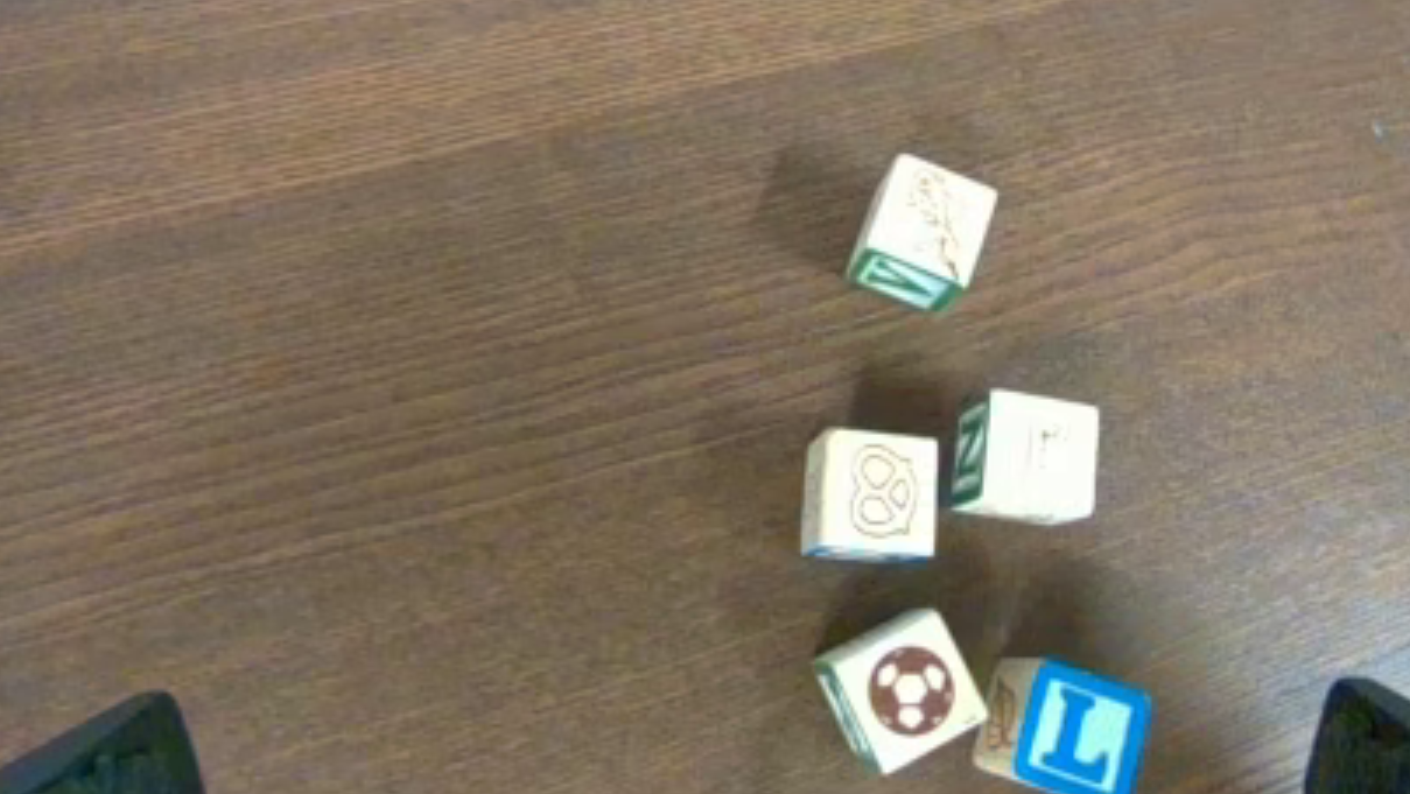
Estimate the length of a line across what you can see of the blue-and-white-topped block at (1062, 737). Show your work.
Real span ~ 3.0 cm
Endpoints: (1046, 789), (1084, 672)
Span in pixels = sqrt((1084 - 1046)**2 + (789 - 672)**2) = 123 px
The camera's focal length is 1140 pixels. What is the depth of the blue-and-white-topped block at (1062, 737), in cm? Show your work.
Distance from the camera = focal length * real span / span in pixels = 1140 * 3.0 / 123 = 27.8 cm
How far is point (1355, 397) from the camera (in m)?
0.352
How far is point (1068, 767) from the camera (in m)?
0.280
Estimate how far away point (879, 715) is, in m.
0.276
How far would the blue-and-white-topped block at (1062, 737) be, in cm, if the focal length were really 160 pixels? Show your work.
Distance from the camera = focal length * real span / span in pixels = 160 * 3.0 / 123 = 3.9 cm
